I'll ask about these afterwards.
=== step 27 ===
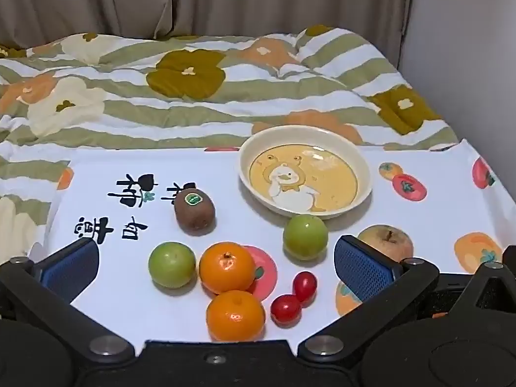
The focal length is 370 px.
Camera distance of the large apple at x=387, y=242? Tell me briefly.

Roughly 37 cm.

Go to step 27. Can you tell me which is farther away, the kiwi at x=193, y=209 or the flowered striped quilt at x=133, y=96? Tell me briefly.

Farther: the flowered striped quilt

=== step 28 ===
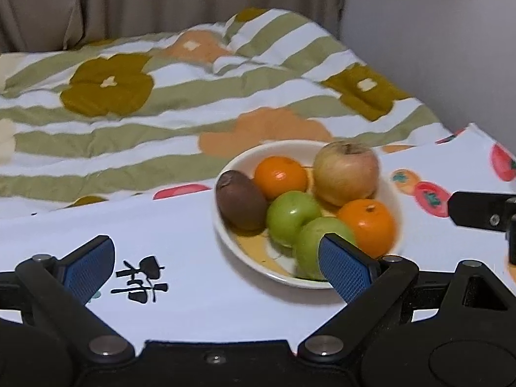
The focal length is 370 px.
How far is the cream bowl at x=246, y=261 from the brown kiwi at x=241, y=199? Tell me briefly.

Roughly 6 cm in a straight line.

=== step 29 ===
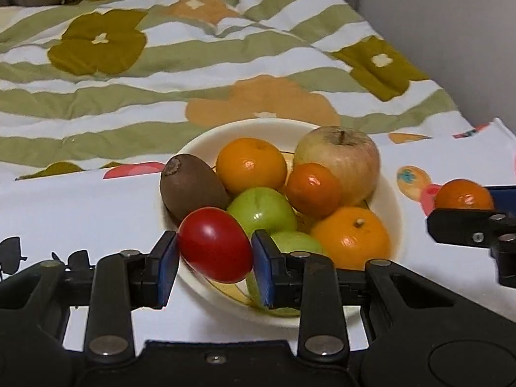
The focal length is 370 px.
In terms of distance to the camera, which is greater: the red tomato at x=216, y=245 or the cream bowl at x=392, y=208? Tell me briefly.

The cream bowl is the more distant one.

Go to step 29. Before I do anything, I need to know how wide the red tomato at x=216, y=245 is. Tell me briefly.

Around 3 cm across.

